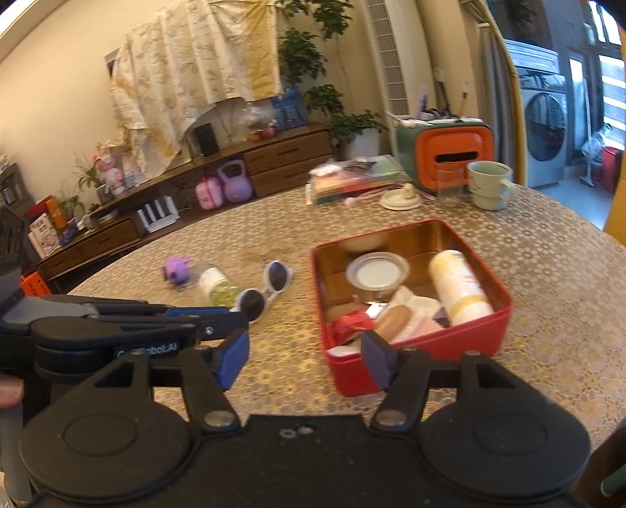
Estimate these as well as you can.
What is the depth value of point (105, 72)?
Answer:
around 130.9 centimetres
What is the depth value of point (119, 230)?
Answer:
around 166.1 centimetres
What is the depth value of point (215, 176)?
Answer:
around 168.3 centimetres
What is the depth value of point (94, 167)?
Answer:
around 161.4 centimetres
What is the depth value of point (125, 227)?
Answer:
around 165.9 centimetres
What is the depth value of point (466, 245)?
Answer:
around 29.7 centimetres
